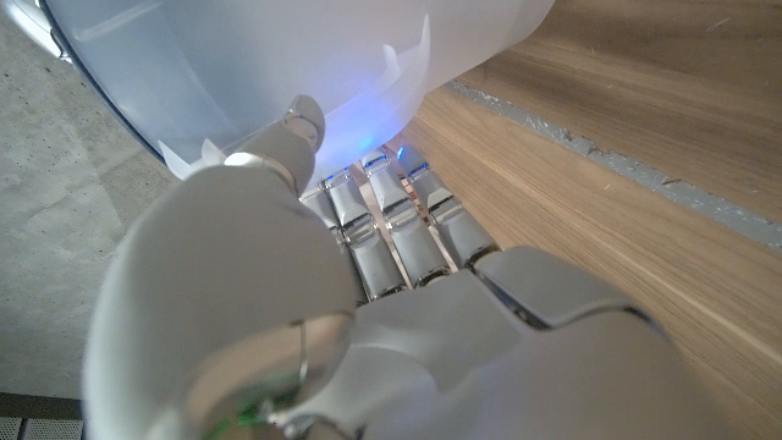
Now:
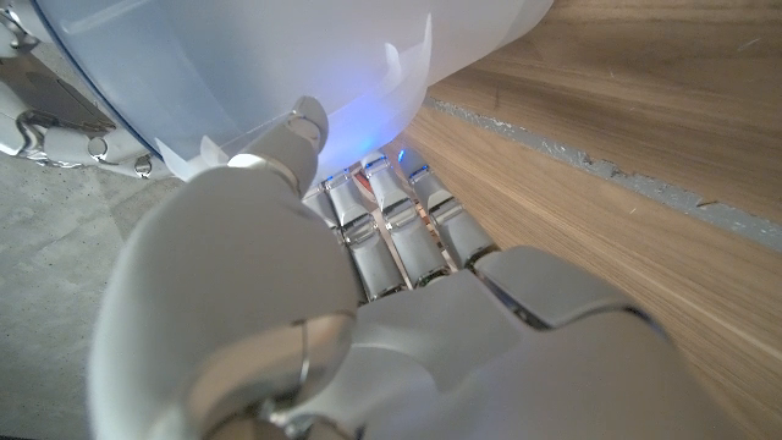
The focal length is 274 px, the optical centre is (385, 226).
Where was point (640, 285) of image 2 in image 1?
[611, 258]
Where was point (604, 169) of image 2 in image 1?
[582, 146]
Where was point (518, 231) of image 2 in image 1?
[503, 205]
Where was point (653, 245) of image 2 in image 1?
[623, 220]
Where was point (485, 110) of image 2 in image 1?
[474, 83]
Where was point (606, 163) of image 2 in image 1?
[584, 140]
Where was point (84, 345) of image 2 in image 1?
[84, 310]
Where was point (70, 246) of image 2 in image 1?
[61, 213]
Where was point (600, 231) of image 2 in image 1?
[577, 206]
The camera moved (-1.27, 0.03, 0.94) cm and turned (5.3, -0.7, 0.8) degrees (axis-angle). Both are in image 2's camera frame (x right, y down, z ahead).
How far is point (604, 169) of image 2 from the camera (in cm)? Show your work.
Match in image 1: (582, 146)
Lens distortion: small
With the camera's turn undone = (582, 146) rotated by (-5.3, 0.7, -0.8) degrees = (582, 170)
Shift in x = 582 - 604 = -22 px
Pixels from centre = 582 - 385 = 197 px
Depth = (focal length · move right - pixels from centre · move ahead) / shift = (274 · (-1.27) - 197 · 0.94) / (-22) = (-347.98 - 185.18) / (-22) = -533.16 / (-22) = 24.2 cm
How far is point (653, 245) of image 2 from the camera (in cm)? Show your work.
Match in image 1: (623, 220)
Lens distortion: small
With the camera's turn undone = (623, 220) rotated by (-5.3, 0.7, -0.8) degrees = (629, 242)
Shift in x = 629 - 653 = -24 px
Pixels from centre = 629 - 385 = 244 px
Depth = (focal length · move right - pixels from centre · move ahead) / shift = (274 · (-1.27) - 244 · 0.94) / (-24) = (-347.98 - 229.36) / (-24) = -577.34 / (-24) = 24.1 cm
